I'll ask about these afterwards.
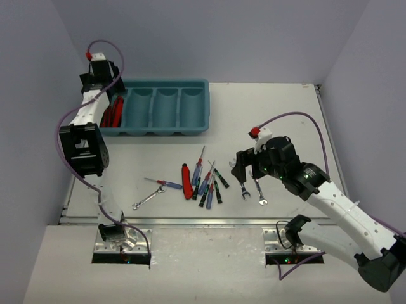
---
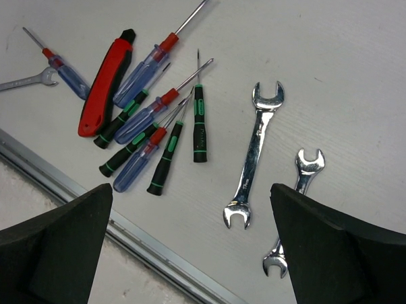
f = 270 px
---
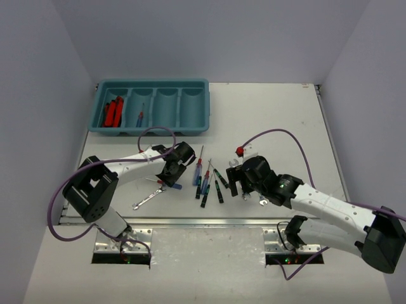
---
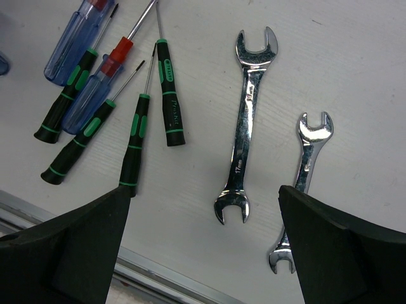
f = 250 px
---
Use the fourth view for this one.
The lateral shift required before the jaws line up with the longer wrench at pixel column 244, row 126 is 0.038 metres right.
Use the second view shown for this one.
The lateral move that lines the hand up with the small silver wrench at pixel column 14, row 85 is 0.270 metres left.
